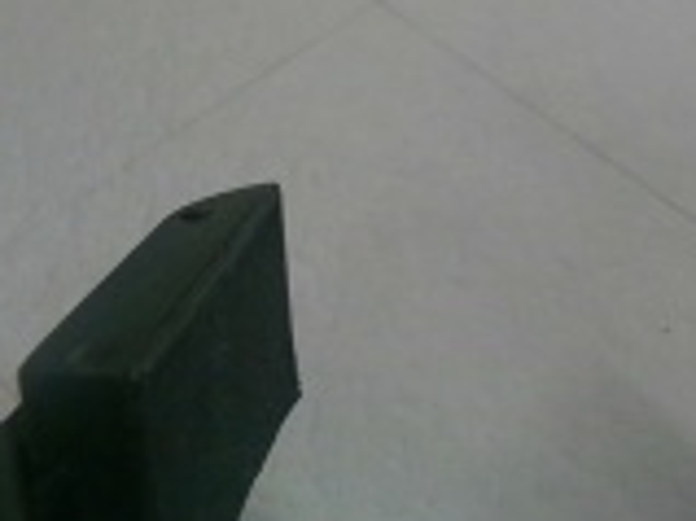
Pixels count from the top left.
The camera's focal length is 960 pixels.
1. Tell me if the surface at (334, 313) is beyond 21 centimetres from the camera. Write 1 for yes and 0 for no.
0
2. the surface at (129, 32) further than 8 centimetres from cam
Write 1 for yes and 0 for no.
1
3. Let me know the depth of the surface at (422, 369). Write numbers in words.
Fourteen centimetres
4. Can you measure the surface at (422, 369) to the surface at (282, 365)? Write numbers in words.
Five centimetres
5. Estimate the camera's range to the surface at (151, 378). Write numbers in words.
Seven centimetres
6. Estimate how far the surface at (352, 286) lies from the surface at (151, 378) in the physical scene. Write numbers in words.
Eight centimetres
